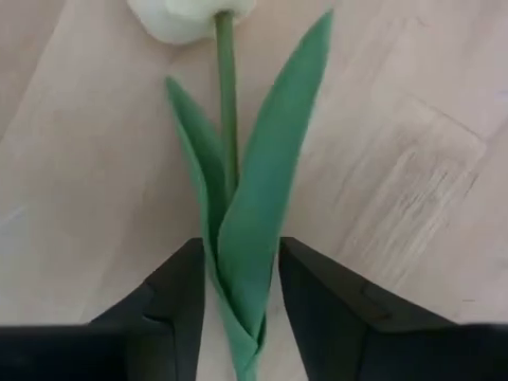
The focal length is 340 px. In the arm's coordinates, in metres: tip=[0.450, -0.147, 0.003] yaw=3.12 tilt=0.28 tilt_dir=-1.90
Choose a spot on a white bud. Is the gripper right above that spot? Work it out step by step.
White bud: at (177, 20)
Where the gripper would land: (241, 251)
Error right in the image: about -0.020 m
Error up in the image: about 0.064 m
Image right, in the arm's axes = (cos(yaw), sin(yaw)) = (cos(3.12), sin(3.12)) = (-1.000, 0.022)
Image up, in the arm's axes = (-sin(yaw), cos(yaw)) = (-0.022, -1.000)
Move = error right * image right + error up * image up = -0.020 * (-1.000, 0.022) + 0.064 * (-0.022, -1.000) = (0.019, -0.064) m
New position = tip + move = (0.450, -0.147) + (0.019, -0.064) = (0.469, -0.211) m
Distance to move = sqrt(0.019^2 + (-0.064)^2) = 0.067 m
Lined up (within 0.02 m)? 0.067 >= 0.02, so no
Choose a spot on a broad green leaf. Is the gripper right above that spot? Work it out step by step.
Broad green leaf: at (250, 233)
Where the gripper would land: (241, 251)
Error right in the image: about -0.001 m
Error up in the image: about 0.009 m
Image right, in the arm's axes = (cos(yaw), sin(yaw)) = (cos(3.12), sin(3.12)) = (-1.000, 0.022)
Image up, in the arm's axes = (-sin(yaw), cos(yaw)) = (-0.022, -1.000)
Move = error right * image right + error up * image up = -0.001 * (-1.000, 0.022) + 0.009 * (-0.022, -1.000) = (0.001, -0.009) m
New position = tip + move = (0.450, -0.147) + (0.001, -0.009) = (0.451, -0.156) m
Distance to move = sqrt(0.001^2 + (-0.009)^2) = 0.009 m
Lined up (within 0.02 m)? 0.009 < 0.02, so yes
